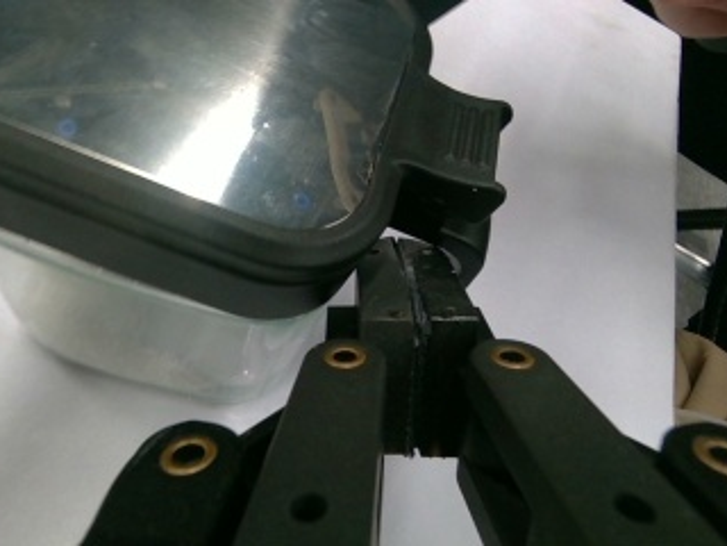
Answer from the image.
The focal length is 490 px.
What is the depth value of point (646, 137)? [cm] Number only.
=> 26.5
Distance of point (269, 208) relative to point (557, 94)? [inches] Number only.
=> 9.1
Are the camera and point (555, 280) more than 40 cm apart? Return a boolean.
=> False
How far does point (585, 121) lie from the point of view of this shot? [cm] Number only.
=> 25.4
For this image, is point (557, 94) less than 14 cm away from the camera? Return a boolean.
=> False
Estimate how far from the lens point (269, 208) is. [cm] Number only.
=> 7.1
